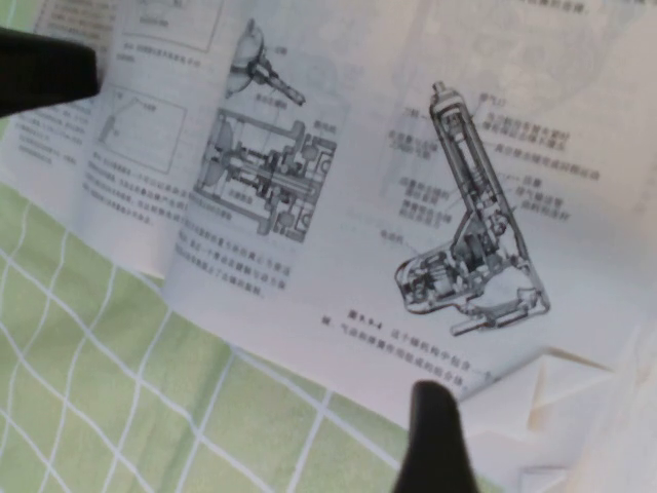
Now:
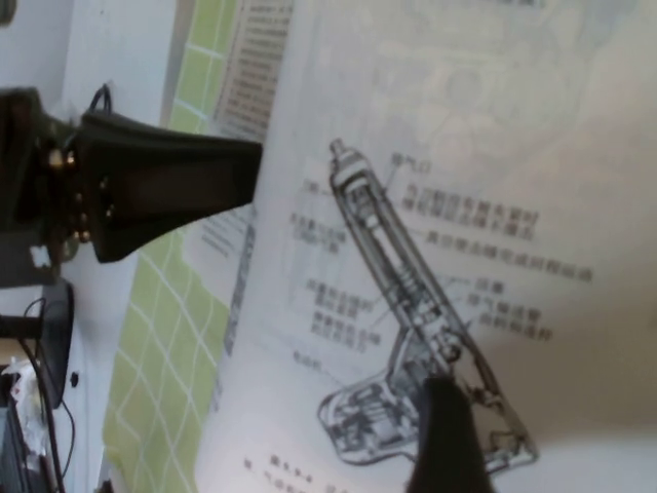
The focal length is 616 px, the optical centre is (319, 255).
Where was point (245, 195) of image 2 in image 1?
[91, 90]
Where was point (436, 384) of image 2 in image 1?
on the gripper
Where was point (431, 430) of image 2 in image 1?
on the gripper
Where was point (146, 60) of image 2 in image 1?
out of view
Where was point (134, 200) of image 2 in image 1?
out of view
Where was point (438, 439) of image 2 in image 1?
on the gripper
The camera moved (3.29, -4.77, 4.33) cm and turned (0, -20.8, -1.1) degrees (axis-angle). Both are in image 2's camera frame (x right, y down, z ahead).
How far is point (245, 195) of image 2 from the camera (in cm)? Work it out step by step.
Match in image 1: (91, 90)
Lens distortion: small
With the camera's turn undone = (91, 90) rotated by (0, 20.8, 1.1) degrees = (327, 98)
Shift in y = 98 − 195 = -97 px
Pixels from centre = 98 − 255 = -157 px
Depth = (focal length × move down − pixels from centre × move ahead) / shift = (616 × (-4.77) − (-157) × 4.33) / (-97) = (-2938.32 − (-679.81)) / (-97) = -2258.51 / (-97) = 23.3 cm
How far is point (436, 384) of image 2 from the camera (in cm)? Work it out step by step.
Match in image 1: it moves with the camera, so can't triangulate
Depth by eye ≈ 11.3 cm
